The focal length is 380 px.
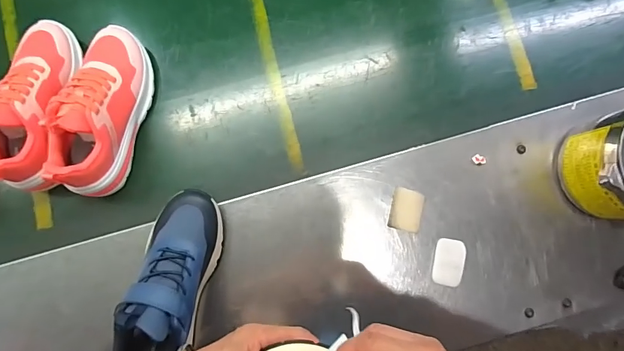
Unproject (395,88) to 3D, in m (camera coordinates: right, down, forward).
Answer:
(0.119, -0.123, 0.549)

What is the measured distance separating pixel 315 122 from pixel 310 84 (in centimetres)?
5.6

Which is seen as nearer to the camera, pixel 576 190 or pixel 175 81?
pixel 576 190

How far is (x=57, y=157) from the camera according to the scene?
0.465 metres

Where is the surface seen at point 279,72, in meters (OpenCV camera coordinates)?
(-0.047, -0.147, 0.549)

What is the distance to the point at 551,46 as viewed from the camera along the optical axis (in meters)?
0.554

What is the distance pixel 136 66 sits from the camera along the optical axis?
0.512 meters

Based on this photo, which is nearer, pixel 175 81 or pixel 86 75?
pixel 86 75

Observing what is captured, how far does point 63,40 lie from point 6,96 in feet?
0.358

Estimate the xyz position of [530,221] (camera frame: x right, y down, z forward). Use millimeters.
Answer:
(291, 62, 511)

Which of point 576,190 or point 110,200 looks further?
point 110,200

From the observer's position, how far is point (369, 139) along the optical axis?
1.768 ft

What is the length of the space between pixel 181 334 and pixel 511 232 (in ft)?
1.396

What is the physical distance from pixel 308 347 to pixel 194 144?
1.117 ft

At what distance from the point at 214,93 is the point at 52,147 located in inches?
8.25

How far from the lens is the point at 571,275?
19.81 inches

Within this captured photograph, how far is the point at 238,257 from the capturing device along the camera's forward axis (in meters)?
0.502

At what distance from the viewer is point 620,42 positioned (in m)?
0.557

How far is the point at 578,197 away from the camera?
0.478 meters

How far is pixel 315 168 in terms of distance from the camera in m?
0.531

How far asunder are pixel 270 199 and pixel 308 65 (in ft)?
0.664
